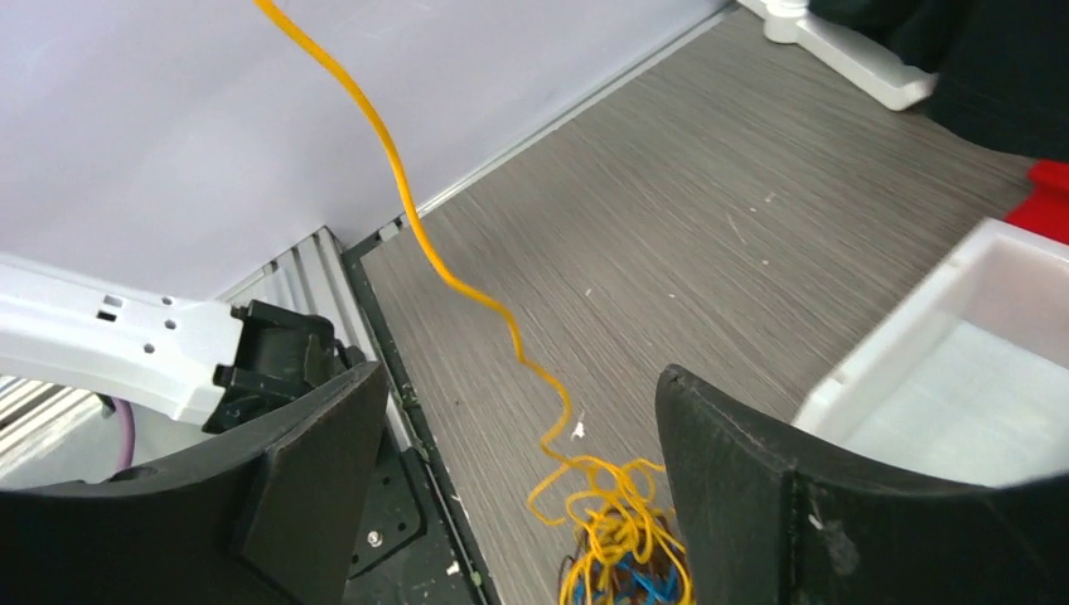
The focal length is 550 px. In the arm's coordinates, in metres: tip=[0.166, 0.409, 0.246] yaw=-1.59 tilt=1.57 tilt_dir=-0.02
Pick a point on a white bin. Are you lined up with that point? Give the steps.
White bin: pixel (941, 402)
Spot straight below the gripper: (655, 573)
Offset right in the image: about 0.177 m
Offset up in the image: about 0.076 m
Image right, in the arm's axes = (cos(yaw), sin(yaw)) = (cos(-1.59), sin(-1.59)) = (-0.019, -1.000)
Image up, in the arm's axes = (-sin(yaw), cos(yaw)) = (1.000, -0.019)
Move = offset right * image right + offset up * image up = 0.177 * (-0.019, -1.000) + 0.076 * (1.000, -0.019) = (0.073, -0.178) m
New position = tip + move = (0.166, 0.409) + (0.073, -0.178) = (0.239, 0.231) m
Length of the move = sqrt(0.073^2 + (-0.178)^2) = 0.192 m
Lined up (within 0.02 m)? 0.192 >= 0.02, so no
